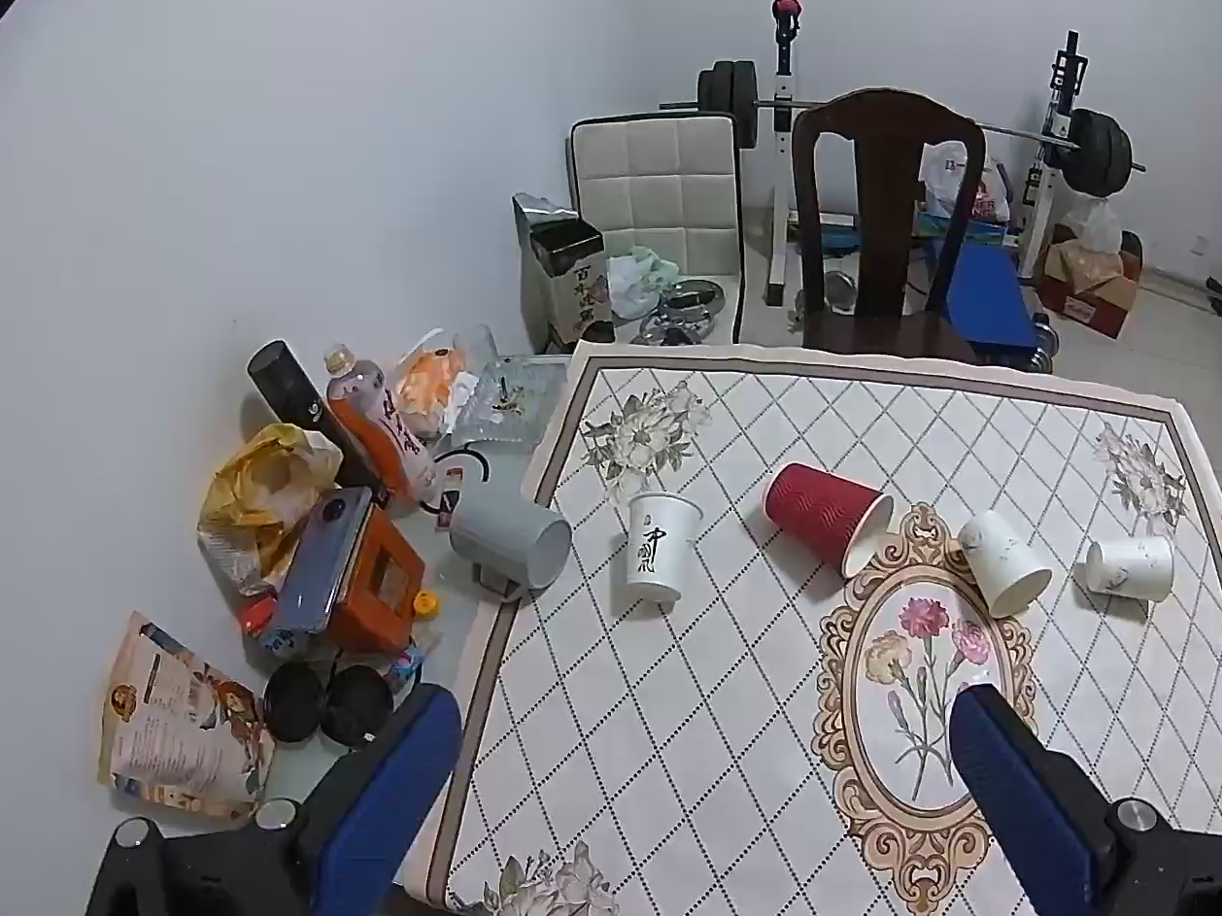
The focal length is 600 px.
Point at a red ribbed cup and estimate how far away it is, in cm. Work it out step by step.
Location: (826, 527)
Endpoints: (806, 547), (842, 478)
Apparent size = √((842 - 806)² + (547 - 478)²) = 78 px
Physical size ≈ 7.4 cm
Distance = focal length · physical size / apparent size = 600 · 7.4 / 78 = 56.9 cm
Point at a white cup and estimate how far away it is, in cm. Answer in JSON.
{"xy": [1003, 561], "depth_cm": 51.2}
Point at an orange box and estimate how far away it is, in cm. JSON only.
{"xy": [377, 584], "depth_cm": 52.9}
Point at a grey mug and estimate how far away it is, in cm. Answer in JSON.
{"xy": [513, 540], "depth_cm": 55.0}
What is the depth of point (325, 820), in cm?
7.0
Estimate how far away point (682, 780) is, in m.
0.484
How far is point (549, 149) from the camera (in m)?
1.163
